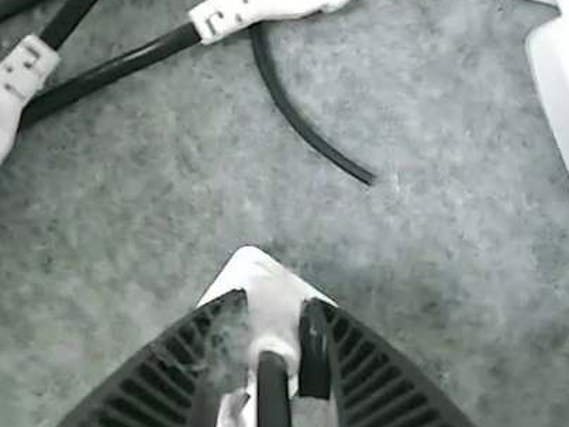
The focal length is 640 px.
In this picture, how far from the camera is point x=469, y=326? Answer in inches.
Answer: about 6.5 inches
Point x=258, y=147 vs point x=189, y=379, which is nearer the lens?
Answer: point x=189, y=379
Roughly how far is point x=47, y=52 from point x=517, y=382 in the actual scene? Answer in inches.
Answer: about 5.8 inches
